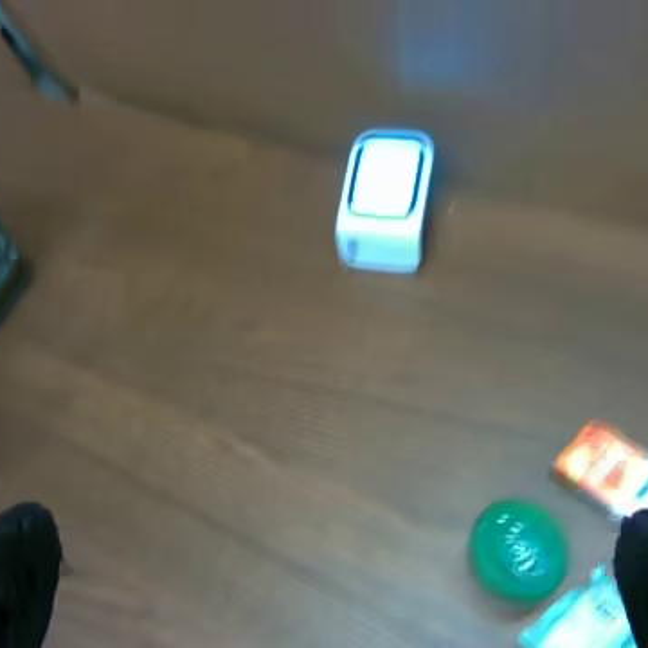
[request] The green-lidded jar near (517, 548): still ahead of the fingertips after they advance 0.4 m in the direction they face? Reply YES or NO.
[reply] NO
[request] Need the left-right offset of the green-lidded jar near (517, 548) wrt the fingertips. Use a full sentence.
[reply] In the left-right direction, the green-lidded jar near (517, 548) is displaced from the claw by 11.7 cm to the right.
